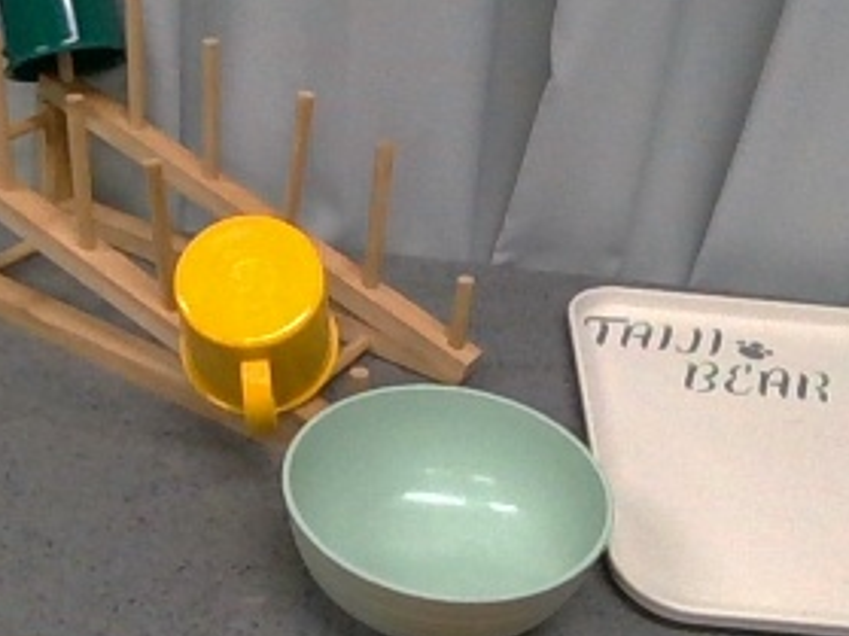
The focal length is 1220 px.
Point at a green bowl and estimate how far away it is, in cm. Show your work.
Position in the image: (451, 515)
Opposite edges: (290, 515), (610, 515)
Apparent size = 610 - 290 = 320 px
Physical size ≈ 13.1 cm
Distance = focal length * physical size / apparent size = 1220 * 13.1 / 320 = 49.9 cm
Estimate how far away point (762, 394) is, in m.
0.676
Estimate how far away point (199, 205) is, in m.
0.737
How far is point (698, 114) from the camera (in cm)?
72.0
